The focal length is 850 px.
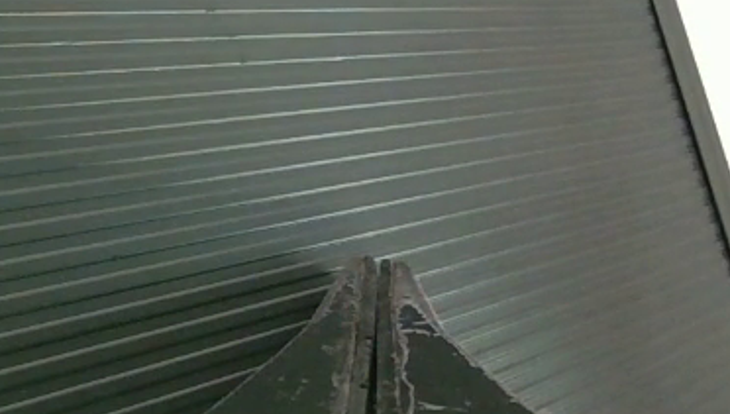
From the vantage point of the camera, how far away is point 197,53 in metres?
0.15

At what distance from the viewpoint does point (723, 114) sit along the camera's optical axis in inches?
16.63

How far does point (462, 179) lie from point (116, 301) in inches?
3.15

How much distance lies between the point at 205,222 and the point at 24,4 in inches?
1.73

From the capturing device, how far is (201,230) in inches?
5.47

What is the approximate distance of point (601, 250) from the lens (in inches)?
7.98

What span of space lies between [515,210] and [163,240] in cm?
8.4

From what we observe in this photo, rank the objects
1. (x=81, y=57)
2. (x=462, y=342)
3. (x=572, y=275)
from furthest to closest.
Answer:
(x=572, y=275) > (x=462, y=342) > (x=81, y=57)

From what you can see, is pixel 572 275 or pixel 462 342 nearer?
pixel 462 342

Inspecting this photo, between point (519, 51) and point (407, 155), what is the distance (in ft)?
0.16

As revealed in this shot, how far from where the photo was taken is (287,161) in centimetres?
15.3

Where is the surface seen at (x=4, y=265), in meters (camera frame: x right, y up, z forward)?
(-0.051, -0.008, 0.120)

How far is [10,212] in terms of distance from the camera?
4.81 inches

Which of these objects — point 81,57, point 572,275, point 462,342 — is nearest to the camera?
point 81,57

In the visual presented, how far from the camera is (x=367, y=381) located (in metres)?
0.09

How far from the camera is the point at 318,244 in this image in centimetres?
15.3

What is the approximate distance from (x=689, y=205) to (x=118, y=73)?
162mm

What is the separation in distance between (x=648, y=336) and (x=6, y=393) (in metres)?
0.15

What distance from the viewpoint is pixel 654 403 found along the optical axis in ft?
0.65

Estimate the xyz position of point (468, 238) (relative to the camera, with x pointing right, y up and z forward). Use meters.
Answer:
(0.021, -0.006, 0.175)

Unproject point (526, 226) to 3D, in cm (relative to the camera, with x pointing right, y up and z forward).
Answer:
(3.6, -0.4, 18.8)

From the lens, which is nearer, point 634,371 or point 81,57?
point 81,57
